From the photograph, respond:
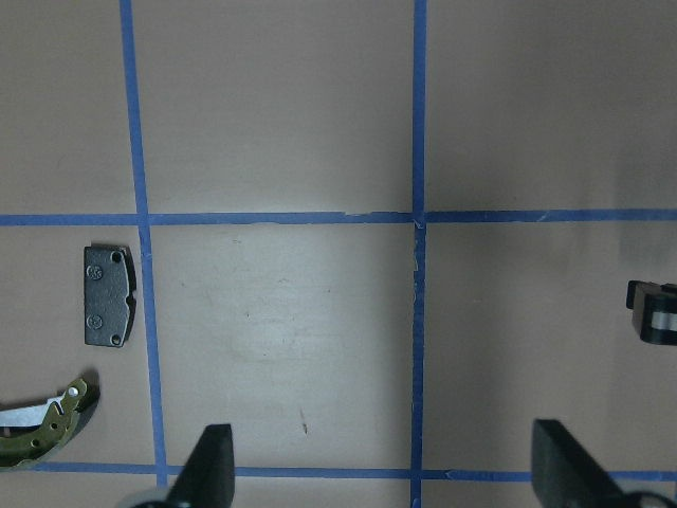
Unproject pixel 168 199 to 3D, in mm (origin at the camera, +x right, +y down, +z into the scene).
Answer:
(-152, -46, 422)

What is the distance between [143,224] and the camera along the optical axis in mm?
427

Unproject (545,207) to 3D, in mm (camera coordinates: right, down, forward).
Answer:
(164, -38, 411)

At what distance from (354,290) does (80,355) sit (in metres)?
0.26

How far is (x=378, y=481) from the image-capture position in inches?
18.22

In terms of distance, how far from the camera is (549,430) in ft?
0.42

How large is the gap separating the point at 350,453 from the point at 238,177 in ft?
0.89

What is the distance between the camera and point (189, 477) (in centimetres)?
11.3

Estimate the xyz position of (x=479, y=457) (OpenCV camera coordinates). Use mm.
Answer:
(122, 188, 455)

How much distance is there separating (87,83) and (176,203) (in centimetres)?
12.0

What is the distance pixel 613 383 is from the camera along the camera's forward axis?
17.22 inches

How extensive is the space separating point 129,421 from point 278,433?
14.0 cm

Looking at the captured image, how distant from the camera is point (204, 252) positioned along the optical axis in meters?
0.43

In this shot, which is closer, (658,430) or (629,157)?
(629,157)

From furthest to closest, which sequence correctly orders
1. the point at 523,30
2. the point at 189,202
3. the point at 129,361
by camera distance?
the point at 129,361 > the point at 189,202 > the point at 523,30

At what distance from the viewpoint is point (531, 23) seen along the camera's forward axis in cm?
38.3

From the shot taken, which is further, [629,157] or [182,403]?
[182,403]

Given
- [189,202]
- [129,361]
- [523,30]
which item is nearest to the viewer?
[523,30]

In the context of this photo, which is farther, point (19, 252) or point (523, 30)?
point (19, 252)

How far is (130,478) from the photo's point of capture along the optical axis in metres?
0.47

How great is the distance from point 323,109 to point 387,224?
109 mm

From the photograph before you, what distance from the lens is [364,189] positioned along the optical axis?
41.4 cm

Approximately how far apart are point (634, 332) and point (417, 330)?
187 millimetres
